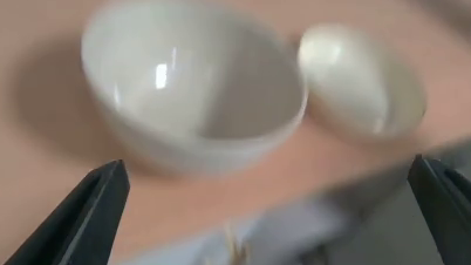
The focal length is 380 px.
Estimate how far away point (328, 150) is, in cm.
29.8
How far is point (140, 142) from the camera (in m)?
0.20
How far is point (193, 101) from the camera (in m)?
0.28
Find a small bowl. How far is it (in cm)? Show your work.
Pixel: (364, 87)
Edges: (299, 47), (416, 125)
Size in the image = sqrt((416 - 299)^2 + (125 - 47)^2) = 141 px
Actual size ≈ 13.1 cm
Distance = focal length * actual size / size in the image = 380 * 13.1 / 141 = 35.3 cm
